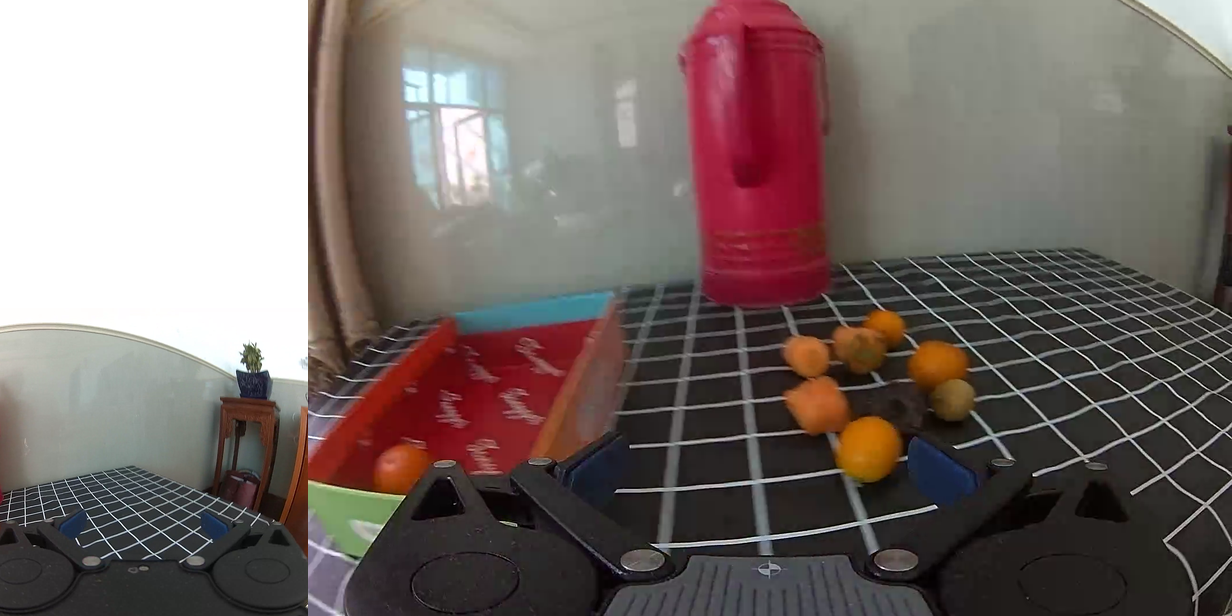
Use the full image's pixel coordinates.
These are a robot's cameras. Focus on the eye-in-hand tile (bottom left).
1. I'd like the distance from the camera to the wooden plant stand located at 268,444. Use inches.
roughly 28.3 inches
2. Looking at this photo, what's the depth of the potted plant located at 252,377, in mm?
roughly 743 millimeters
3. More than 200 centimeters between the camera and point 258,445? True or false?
false
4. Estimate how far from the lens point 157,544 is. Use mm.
roughly 265 millimeters
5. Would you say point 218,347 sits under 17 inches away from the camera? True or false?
false
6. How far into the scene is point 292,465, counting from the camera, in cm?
roughly 89.3 centimeters
